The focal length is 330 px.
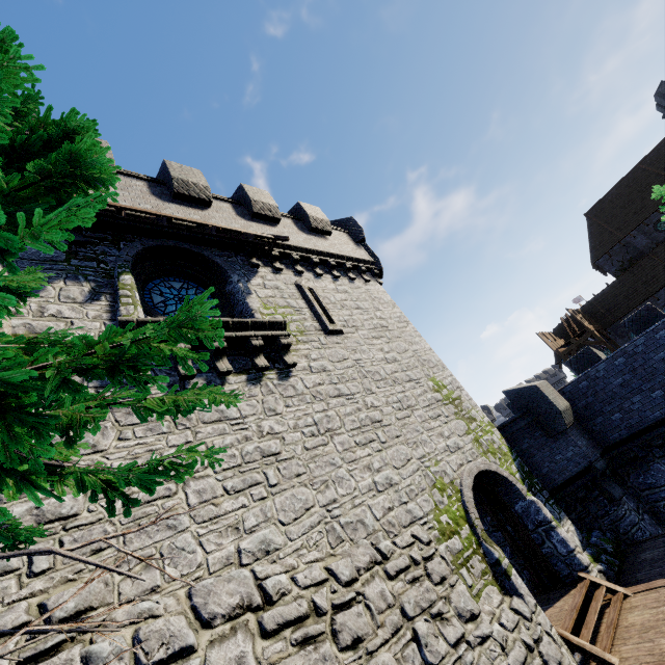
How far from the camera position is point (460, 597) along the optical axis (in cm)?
664

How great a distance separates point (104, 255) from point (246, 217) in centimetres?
584

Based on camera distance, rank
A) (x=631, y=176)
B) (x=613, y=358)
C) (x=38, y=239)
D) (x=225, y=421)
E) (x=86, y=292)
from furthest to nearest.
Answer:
(x=631, y=176)
(x=613, y=358)
(x=86, y=292)
(x=225, y=421)
(x=38, y=239)

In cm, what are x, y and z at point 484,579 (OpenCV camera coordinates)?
(349, 566, 762)

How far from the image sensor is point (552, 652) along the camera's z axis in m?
6.71

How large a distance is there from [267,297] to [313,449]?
17.3ft

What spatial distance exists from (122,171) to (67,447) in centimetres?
1180

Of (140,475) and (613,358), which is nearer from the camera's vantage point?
(140,475)

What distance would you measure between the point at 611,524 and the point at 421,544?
28.9 feet

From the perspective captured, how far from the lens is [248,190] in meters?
13.8

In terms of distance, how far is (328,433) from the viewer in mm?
8250

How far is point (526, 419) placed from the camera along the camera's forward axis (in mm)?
12703

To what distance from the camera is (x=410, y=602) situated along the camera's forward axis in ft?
19.8

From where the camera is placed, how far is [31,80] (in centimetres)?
231

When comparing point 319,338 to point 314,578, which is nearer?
point 314,578

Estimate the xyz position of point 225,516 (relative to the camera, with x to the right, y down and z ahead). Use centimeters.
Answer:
(-186, 322, 580)

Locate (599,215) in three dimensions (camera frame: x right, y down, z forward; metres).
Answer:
(29.48, -12.93, 36.78)

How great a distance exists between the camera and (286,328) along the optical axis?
951 cm

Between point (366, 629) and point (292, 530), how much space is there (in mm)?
1880

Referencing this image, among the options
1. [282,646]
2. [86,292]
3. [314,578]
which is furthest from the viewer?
[86,292]

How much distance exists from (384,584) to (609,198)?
152 ft

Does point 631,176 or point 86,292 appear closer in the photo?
point 86,292

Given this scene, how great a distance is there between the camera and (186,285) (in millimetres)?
10586
